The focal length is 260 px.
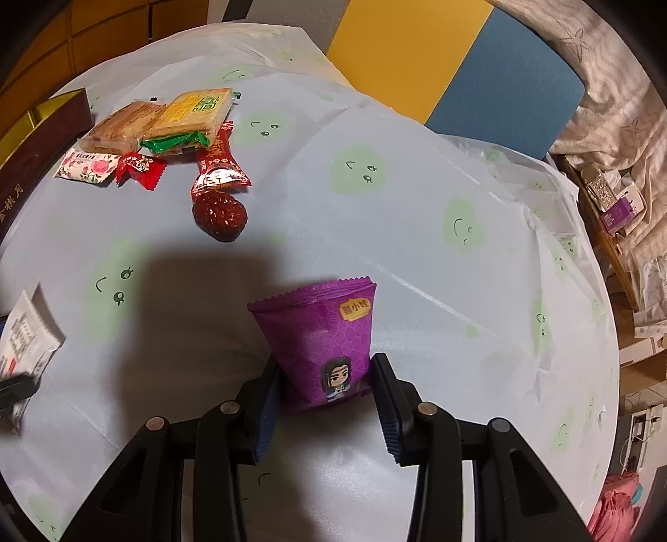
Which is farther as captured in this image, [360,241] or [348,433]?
[360,241]

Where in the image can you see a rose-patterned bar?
(86, 167)

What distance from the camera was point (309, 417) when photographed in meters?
0.112

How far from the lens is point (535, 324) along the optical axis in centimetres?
17.6

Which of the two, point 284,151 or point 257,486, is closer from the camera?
point 257,486

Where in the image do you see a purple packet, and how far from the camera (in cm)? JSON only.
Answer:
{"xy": [321, 334], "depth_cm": 9.4}

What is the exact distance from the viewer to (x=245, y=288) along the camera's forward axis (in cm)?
12.9

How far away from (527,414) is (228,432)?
210 millimetres

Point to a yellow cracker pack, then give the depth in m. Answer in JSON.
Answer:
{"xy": [192, 115], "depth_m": 0.127}

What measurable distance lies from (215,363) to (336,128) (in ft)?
0.700

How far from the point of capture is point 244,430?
70 mm

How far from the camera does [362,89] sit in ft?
1.974

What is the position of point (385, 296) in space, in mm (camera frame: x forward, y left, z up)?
(148, -34, -3)

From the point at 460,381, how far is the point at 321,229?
13.0 cm

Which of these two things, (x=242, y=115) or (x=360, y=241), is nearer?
(x=360, y=241)

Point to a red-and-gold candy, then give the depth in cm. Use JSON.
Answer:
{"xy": [219, 163], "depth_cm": 13.6}

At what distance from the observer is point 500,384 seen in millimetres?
144

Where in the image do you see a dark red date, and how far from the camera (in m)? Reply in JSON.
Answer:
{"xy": [220, 219], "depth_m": 0.121}

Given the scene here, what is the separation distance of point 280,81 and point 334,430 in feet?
1.048

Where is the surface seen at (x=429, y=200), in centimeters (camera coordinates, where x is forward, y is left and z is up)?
(19.4, -8.6, 7.6)

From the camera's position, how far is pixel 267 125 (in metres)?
0.182

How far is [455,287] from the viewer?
165mm

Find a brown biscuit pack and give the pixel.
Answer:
(119,127)
